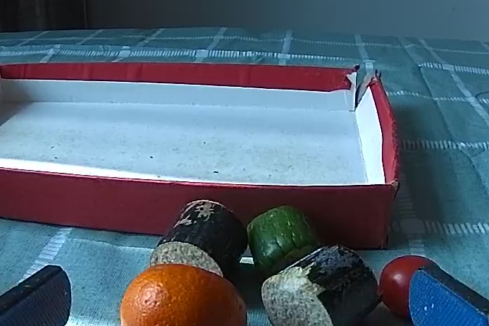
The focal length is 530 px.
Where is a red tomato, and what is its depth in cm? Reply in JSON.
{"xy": [397, 274], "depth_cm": 20.2}
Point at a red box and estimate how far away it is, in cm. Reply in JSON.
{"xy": [111, 147], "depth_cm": 35.3}
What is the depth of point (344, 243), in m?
0.246
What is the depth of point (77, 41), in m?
0.671
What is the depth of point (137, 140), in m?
0.363
